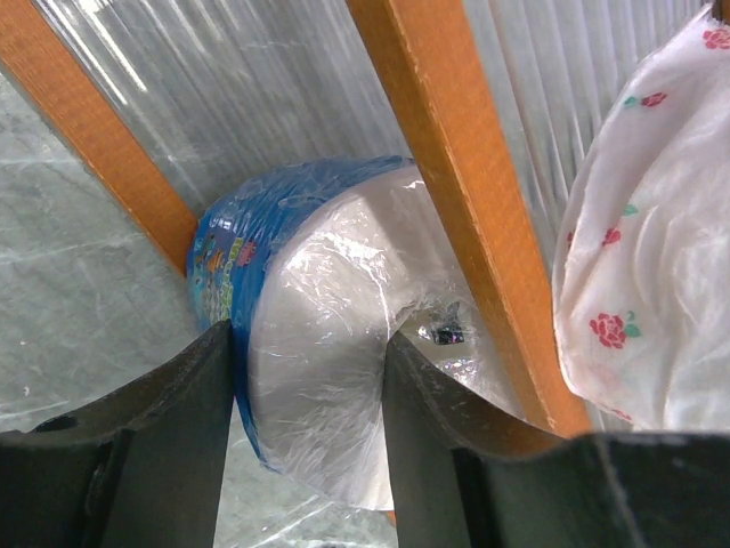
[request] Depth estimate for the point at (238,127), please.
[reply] about 0.227 m
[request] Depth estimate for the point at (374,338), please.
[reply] about 0.135 m
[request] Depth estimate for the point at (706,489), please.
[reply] about 0.033 m
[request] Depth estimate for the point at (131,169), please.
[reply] about 0.185 m
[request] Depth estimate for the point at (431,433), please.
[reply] about 0.077 m
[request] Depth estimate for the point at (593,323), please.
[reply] about 0.129 m
